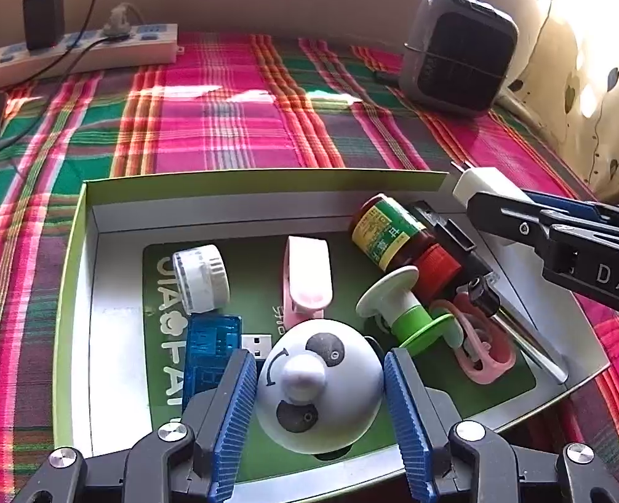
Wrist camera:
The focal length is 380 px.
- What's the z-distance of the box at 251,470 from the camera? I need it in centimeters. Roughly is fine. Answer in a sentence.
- The box at 251,470 has a depth from the camera of 12 centimeters.
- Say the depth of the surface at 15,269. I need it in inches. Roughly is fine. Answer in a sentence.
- The surface at 15,269 is at a depth of 6 inches.
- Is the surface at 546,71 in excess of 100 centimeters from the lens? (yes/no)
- no
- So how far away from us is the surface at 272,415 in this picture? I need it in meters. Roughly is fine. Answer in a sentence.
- The surface at 272,415 sits 0.11 meters from the camera.
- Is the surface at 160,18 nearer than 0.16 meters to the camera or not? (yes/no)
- no
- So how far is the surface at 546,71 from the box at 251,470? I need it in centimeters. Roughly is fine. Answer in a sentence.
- In the real scene, the surface at 546,71 and the box at 251,470 are separated by 68 centimeters, point to point.
